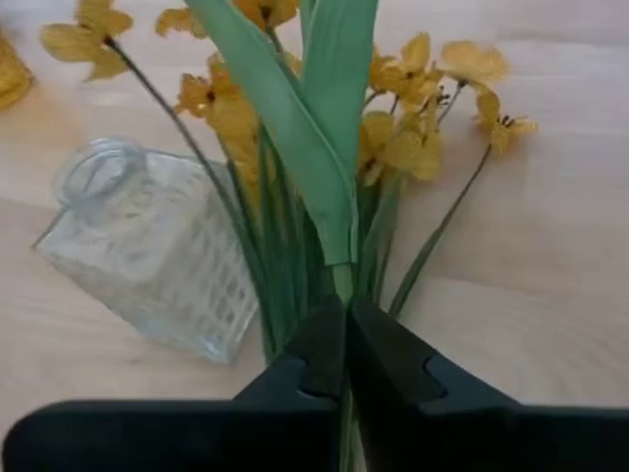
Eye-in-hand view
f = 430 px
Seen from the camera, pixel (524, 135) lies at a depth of 22cm.
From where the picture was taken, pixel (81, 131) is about 31cm away.
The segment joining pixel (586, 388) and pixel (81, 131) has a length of 34cm.
